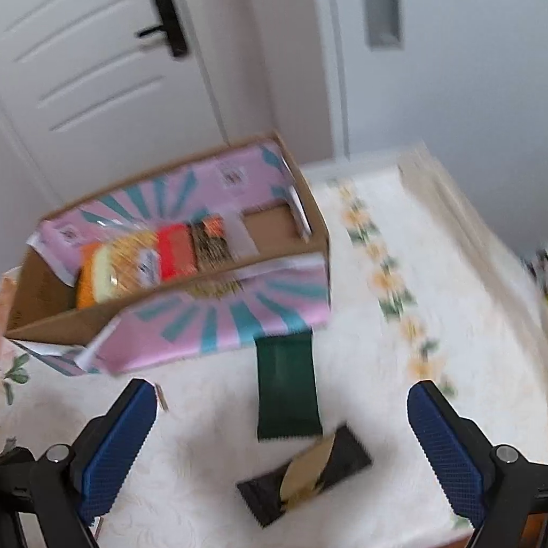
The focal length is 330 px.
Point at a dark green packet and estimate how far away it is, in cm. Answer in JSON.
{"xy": [286, 367], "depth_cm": 27.6}
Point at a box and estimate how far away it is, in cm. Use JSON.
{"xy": [271, 292], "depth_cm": 25.5}
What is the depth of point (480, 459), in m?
0.063
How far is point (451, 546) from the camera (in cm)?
16.9
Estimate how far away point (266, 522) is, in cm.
20.5
